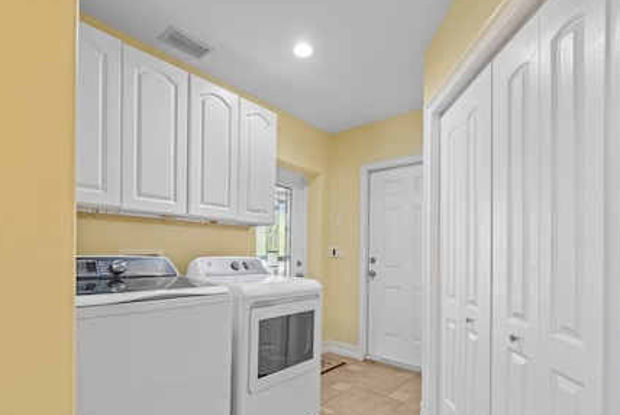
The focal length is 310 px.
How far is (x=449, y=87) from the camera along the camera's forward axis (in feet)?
6.03

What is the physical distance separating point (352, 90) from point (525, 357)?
7.61ft

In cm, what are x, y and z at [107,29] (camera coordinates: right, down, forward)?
(-121, -104, 207)

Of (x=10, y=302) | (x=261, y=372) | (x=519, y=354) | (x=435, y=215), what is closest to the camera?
(x=10, y=302)

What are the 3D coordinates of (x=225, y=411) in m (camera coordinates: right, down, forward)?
(-0.43, 1.04, 1.48)

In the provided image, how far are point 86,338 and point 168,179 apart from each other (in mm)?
998

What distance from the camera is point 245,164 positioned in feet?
7.67

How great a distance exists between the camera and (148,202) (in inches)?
70.1

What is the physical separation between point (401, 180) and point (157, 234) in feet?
7.52

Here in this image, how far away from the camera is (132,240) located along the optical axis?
79.6 inches

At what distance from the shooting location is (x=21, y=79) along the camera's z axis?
2.37 ft

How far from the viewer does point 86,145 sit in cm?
157

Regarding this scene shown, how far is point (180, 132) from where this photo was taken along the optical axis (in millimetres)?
1961

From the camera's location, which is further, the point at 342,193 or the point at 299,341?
the point at 342,193

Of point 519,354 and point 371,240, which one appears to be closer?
point 519,354

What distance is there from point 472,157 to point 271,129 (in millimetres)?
1506

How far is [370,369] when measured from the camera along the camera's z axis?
2892mm

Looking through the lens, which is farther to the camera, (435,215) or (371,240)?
(371,240)

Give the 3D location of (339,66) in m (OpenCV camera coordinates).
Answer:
(0.22, -1.00, 2.44)

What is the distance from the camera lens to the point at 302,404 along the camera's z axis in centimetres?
186

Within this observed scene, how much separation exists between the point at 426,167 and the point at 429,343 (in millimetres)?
1150

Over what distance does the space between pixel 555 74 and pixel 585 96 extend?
0.19 m

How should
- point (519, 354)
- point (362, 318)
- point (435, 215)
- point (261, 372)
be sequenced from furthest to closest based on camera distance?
point (362, 318) > point (435, 215) > point (261, 372) > point (519, 354)
